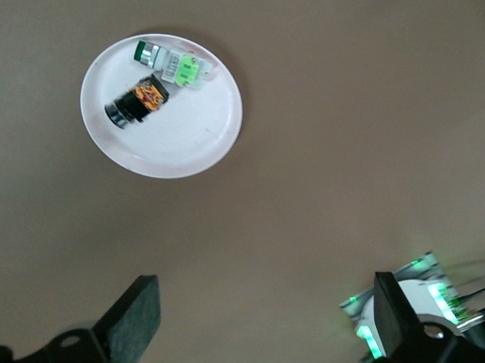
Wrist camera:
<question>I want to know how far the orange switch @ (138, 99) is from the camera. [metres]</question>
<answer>0.416</answer>
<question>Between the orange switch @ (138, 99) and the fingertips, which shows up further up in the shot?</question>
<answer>the orange switch @ (138, 99)</answer>
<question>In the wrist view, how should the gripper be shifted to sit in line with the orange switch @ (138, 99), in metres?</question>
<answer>left 0.167 / up 0.090</answer>
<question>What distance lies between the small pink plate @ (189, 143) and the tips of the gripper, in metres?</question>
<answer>0.345</answer>
